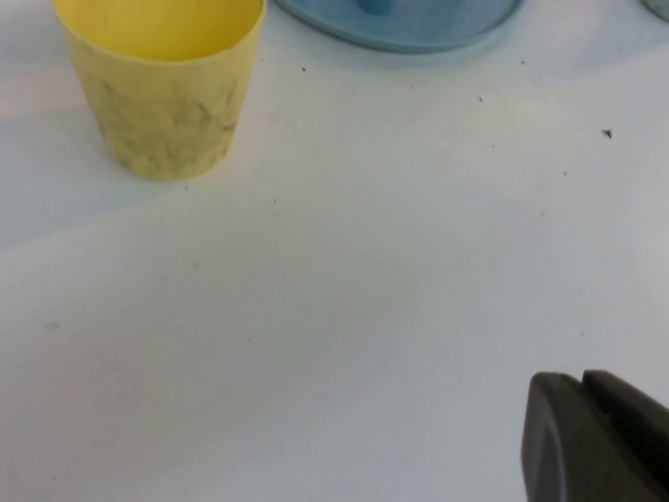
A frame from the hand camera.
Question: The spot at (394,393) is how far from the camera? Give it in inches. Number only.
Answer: 10.3

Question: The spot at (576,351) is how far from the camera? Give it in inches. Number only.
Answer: 11.2

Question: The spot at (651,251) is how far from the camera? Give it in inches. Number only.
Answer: 12.6

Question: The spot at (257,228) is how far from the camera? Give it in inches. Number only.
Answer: 11.6

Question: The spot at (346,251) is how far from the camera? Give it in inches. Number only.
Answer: 11.6

